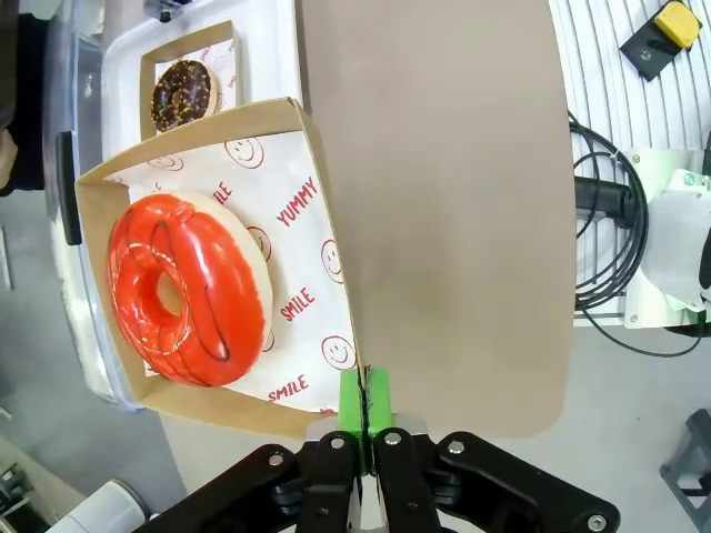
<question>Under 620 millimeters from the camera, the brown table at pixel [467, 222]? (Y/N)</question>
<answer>Y</answer>
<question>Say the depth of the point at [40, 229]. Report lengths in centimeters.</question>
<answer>193.7 centimeters</answer>
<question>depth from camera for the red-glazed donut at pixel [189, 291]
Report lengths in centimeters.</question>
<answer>14.7 centimeters</answer>
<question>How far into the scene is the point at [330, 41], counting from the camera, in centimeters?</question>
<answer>36.6 centimeters</answer>
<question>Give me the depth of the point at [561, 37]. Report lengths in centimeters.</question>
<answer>41.1 centimeters</answer>
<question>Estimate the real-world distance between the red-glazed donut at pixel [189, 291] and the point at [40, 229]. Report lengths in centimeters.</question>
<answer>260.5 centimeters</answer>
